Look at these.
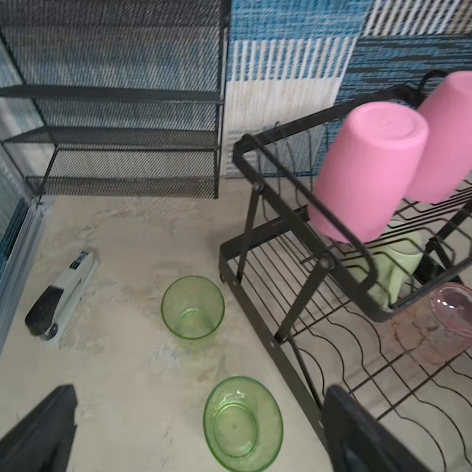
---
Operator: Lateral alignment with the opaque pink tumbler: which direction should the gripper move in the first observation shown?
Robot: Right.
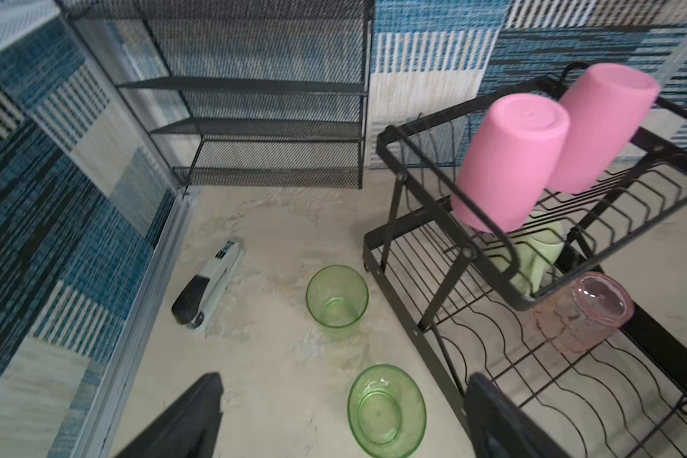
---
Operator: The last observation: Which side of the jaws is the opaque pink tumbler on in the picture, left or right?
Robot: Right.
